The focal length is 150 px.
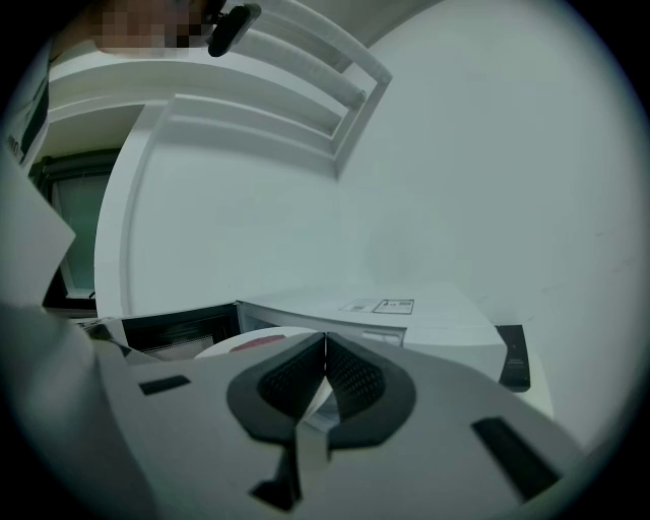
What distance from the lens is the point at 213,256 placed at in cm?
45.7

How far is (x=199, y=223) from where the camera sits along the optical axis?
0.437 meters

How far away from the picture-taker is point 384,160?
62.7 cm

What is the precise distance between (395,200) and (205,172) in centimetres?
77.0

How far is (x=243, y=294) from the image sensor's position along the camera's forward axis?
1.643 ft

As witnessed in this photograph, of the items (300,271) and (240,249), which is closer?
(240,249)

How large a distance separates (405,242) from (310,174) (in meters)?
0.604

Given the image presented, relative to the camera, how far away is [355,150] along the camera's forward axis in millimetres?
764

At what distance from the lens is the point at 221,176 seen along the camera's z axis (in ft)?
1.640

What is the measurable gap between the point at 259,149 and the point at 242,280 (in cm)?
60.2

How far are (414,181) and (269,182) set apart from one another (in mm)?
612

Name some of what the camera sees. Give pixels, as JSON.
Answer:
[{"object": "plate", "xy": [267, 337]}]

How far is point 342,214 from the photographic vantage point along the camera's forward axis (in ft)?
2.759

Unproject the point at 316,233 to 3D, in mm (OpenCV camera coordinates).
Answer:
(-47, -112, 751)

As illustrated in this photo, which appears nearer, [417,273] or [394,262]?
[417,273]

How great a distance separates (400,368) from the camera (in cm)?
5.8

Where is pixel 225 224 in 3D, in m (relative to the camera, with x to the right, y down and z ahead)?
(-0.362, -0.112, 0.497)

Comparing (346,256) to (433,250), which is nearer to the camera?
(433,250)
